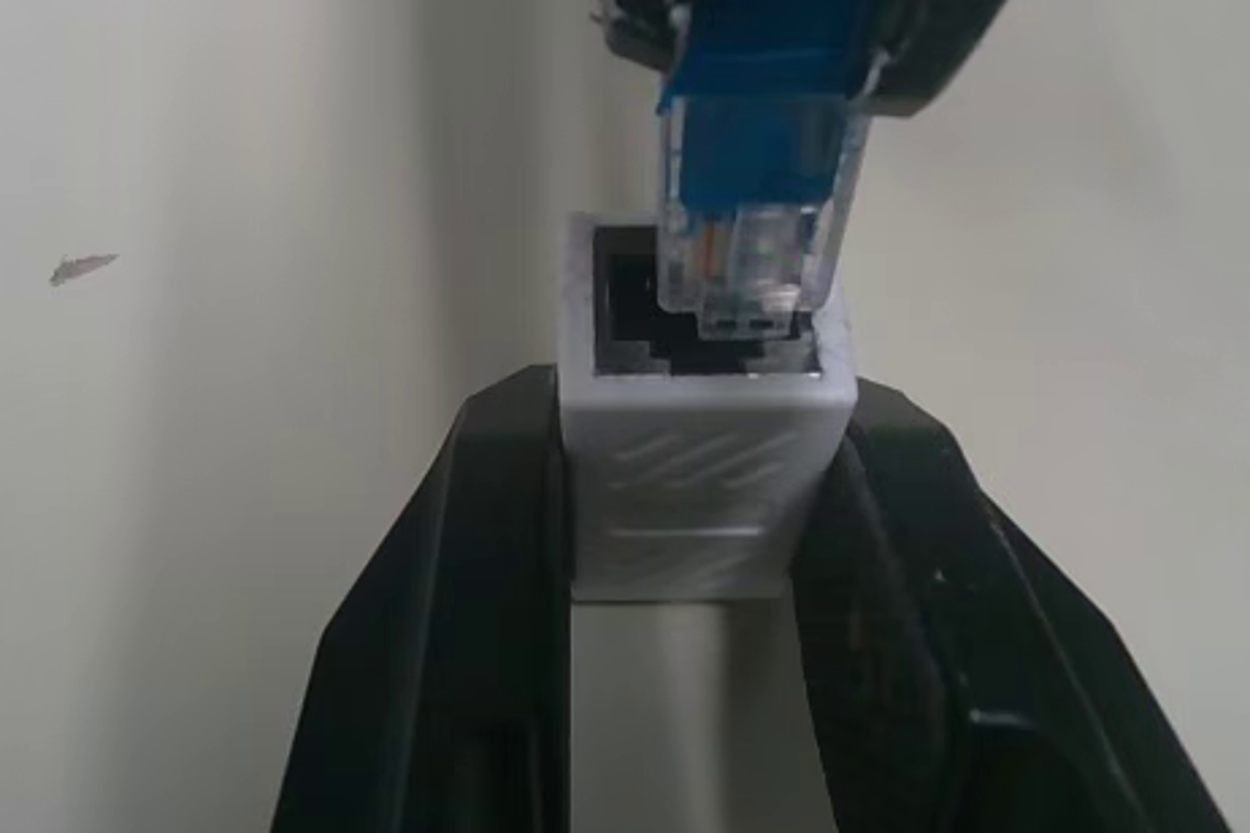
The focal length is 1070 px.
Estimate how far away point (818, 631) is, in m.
0.081
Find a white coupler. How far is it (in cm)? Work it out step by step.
Pixel: (702, 458)
Opposite edges: (561, 409), (853, 409)
Span in the image = 853 - 561 = 292 px
Physical span ~ 2.0 cm
Distance = focal length * physical span / span in the image = 1070 * 2.0 / 292 = 7.3 cm
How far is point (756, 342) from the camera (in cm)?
7.6
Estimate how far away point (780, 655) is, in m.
0.095
